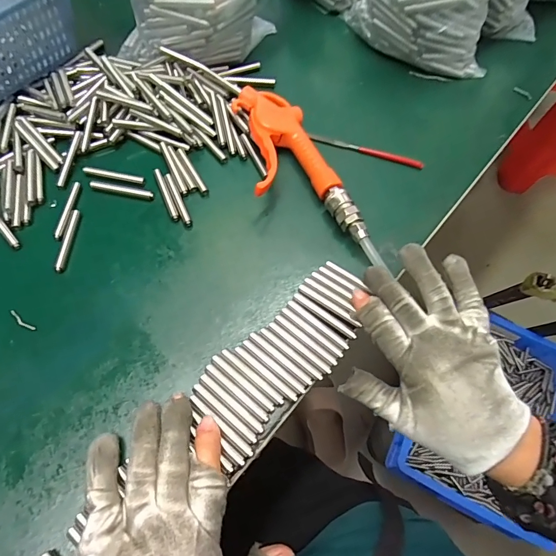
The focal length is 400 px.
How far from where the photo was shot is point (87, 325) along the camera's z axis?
0.313m

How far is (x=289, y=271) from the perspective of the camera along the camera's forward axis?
13.36 inches

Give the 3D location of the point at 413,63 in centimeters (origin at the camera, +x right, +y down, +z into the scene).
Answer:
(15.3, -24.2, 45.1)

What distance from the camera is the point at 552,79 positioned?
18.06 inches

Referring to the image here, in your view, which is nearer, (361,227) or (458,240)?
(361,227)

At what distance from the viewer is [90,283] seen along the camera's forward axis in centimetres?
32.8

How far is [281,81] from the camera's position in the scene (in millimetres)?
529

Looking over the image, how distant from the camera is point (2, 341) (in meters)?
0.304

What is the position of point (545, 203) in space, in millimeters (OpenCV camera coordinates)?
(927, -260, 1386)

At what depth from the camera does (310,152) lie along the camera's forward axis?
370mm

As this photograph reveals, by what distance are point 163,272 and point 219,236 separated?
0.059 metres

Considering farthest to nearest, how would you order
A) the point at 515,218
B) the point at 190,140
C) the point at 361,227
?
the point at 515,218 → the point at 190,140 → the point at 361,227

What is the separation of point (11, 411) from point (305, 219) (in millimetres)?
273

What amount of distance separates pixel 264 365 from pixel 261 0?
50.3cm

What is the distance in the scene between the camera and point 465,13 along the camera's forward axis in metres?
0.408

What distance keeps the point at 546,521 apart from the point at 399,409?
0.104 metres

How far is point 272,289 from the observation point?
33.1 cm

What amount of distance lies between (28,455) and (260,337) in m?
0.178

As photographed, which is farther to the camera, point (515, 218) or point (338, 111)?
point (515, 218)

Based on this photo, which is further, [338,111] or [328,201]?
[338,111]

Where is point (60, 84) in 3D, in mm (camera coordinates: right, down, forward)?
(-221, -196, 405)

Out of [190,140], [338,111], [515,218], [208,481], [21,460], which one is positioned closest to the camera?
[208,481]

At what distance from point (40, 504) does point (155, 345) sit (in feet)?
0.401
